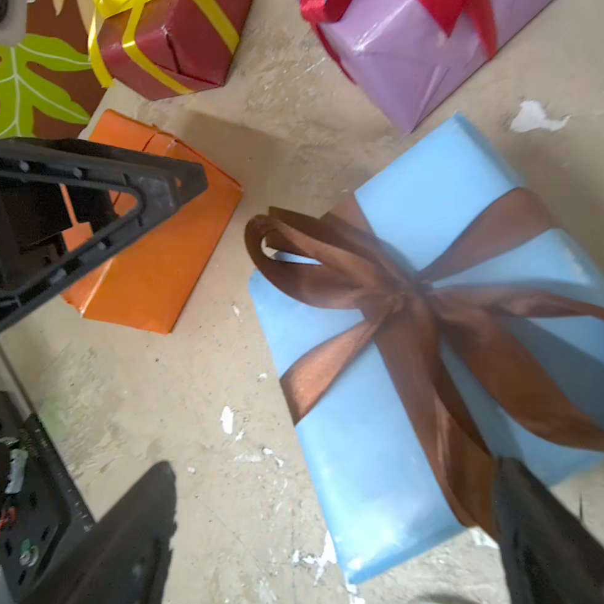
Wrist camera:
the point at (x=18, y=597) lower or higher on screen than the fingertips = lower
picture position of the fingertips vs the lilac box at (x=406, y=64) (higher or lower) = lower
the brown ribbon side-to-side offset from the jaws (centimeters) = right 3.1
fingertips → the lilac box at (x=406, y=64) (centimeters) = 21.9
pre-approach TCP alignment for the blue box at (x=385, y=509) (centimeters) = right 1.8 and down 5.5
